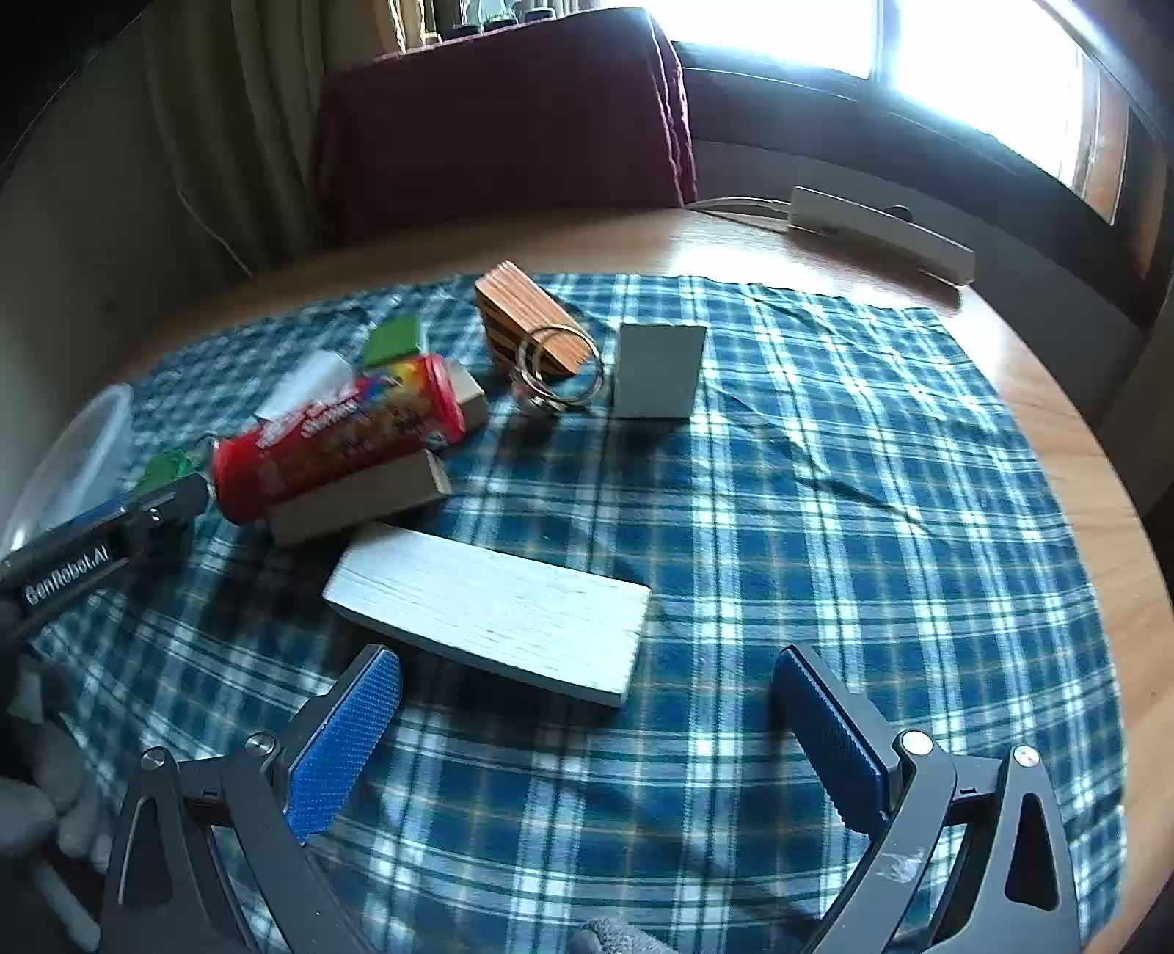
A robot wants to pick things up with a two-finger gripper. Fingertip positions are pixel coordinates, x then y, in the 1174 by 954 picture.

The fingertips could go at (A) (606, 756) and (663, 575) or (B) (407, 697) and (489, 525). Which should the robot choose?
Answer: B

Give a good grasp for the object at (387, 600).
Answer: [[289, 584], [478, 413]]

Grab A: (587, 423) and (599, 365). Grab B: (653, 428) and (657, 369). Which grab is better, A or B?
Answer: B

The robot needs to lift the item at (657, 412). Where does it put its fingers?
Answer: [[564, 404], [740, 392]]

